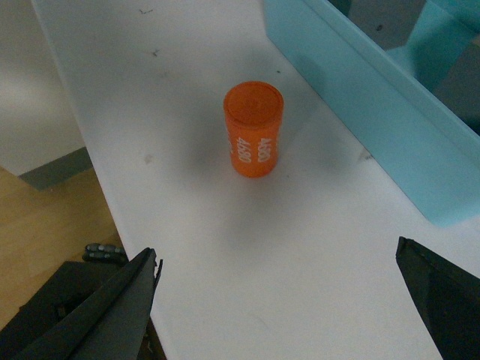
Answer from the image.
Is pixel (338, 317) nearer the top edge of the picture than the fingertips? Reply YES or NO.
NO
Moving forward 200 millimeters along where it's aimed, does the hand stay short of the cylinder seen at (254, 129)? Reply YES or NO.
NO
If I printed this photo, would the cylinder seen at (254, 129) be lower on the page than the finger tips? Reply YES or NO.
NO
